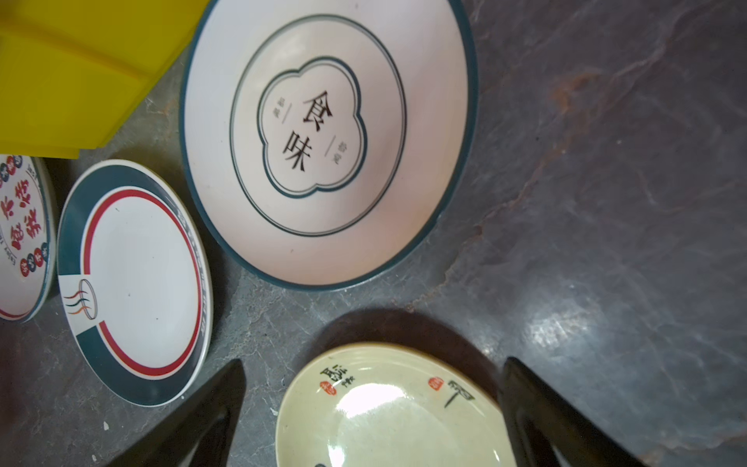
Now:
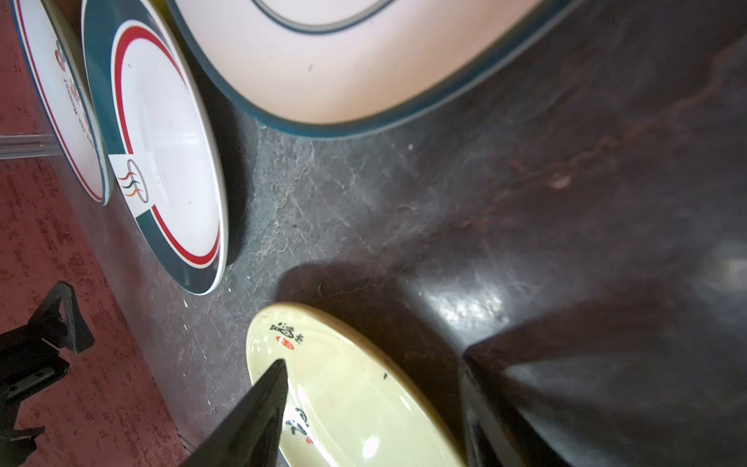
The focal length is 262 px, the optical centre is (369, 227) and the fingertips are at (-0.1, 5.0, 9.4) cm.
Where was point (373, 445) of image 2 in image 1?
out of view
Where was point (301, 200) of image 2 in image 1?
[273, 316]
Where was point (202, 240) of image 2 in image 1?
[167, 351]
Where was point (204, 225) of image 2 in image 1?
[173, 337]
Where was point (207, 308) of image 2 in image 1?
[144, 423]
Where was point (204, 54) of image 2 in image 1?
[209, 218]
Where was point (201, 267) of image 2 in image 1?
[159, 378]
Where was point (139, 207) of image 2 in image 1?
[83, 323]
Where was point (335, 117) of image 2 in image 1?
[307, 280]
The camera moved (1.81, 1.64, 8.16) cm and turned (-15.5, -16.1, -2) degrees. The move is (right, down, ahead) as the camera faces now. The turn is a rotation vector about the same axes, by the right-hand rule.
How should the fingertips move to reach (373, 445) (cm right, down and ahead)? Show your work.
In image 1: out of view, so can't triangulate
Depth by eye ~ 12.2 cm
Right of the camera ~ 0.2 cm
Down from the camera ~ 9.5 cm
From the fingertips = (right, down, depth) - fingertips = (0.2, 9.5, 12.2) - (-0.1, 5.0, 9.4) = (0.3, 4.5, 2.8) cm
Between the fingers? no
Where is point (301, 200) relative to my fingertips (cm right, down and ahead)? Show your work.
In image 1: (273, 316)
Lens distortion: small
Without the rotation = (273, 316) rotated by (15.5, 16.1, 2) degrees = (352, 237)
Disparity in x = 352 - 301 = 51 px
Pixels from centre = 352 - 369 = -17 px
Depth = (focal length * move right - pixels from centre * move ahead) / disparity = (262 * 1.81 - (-17) * 8.16) / 51 = (474.22 - (-138.72)) / 51 = 612.94 / 51 = 12.0 cm
Right of the camera = (x - centre x) * depth / focal length = (301 - 369) * 12.0 / 262 = -3.1 cm
Down from the camera = (y - centre y) * depth / focal length = (200 - 227) * 12.0 / 262 = -1.2 cm
From the fingertips = (right, down, depth) - fingertips = (-3.1, -1.2, 12.0) - (-0.1, 5.0, 9.4) = (-3.0, -6.2, 2.6) cm
Between the fingers? no
